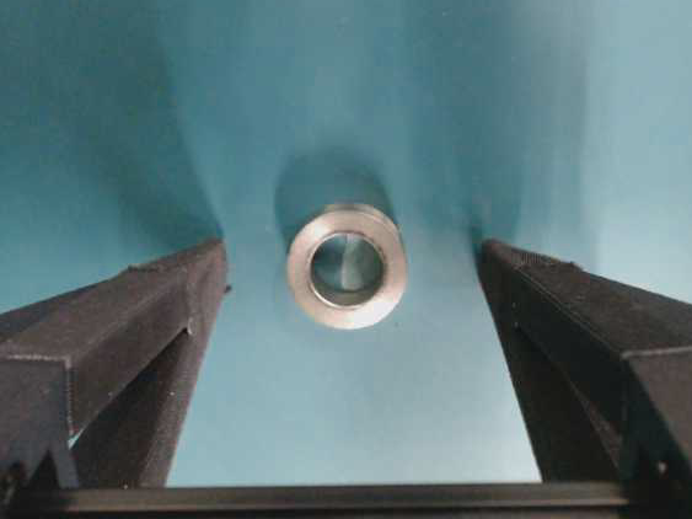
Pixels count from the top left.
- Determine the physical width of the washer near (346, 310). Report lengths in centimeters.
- roughly 2.2 cm
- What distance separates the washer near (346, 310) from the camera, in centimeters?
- Depth: 14.6 cm.
